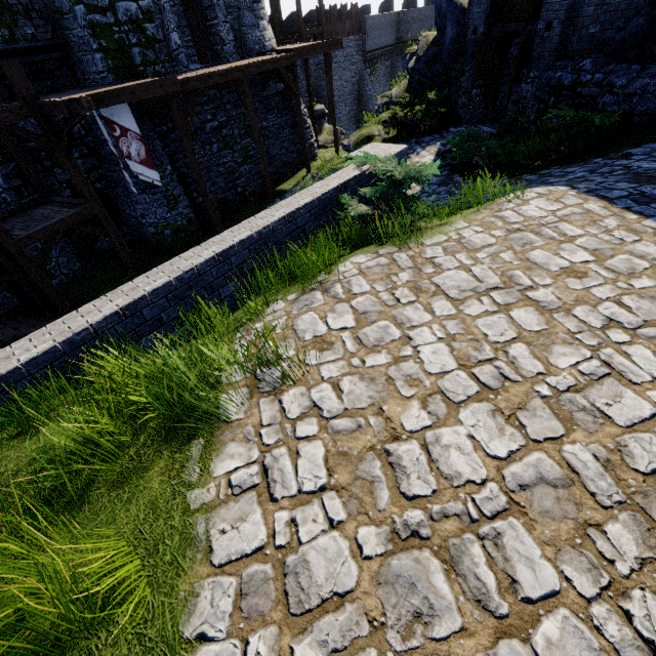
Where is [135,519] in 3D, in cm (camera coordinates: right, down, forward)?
(-127, 127, 217)

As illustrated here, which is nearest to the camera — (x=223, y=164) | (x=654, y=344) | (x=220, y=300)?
(x=654, y=344)

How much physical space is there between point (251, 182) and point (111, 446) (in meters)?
18.4

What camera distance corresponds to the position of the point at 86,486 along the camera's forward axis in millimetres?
2418

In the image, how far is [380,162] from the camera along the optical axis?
202 inches

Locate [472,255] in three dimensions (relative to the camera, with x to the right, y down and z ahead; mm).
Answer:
(1739, -873, 3961)

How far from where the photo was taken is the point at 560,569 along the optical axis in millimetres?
1713

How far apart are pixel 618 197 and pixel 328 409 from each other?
5.11 m

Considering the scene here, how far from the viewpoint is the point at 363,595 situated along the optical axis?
5.68ft

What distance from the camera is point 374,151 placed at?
291 inches

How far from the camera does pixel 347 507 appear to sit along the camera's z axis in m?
2.06

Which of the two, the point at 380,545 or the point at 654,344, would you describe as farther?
the point at 654,344

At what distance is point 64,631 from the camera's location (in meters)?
1.78

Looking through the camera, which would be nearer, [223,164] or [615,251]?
[615,251]

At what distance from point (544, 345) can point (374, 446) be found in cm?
174

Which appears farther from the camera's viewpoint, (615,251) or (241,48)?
(241,48)

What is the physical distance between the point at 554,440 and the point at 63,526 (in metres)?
3.30

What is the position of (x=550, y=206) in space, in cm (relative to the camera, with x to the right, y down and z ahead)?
(312, -170, 459)

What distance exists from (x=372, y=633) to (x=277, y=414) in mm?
1440

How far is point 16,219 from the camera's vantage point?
38.9 ft

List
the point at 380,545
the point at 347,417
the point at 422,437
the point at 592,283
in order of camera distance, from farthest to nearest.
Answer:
1. the point at 592,283
2. the point at 347,417
3. the point at 422,437
4. the point at 380,545

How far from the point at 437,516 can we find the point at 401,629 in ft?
1.90

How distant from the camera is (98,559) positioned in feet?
6.65
